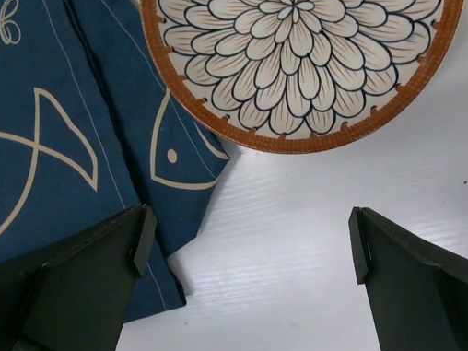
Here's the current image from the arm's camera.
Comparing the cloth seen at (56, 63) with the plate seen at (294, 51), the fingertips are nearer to the plate.
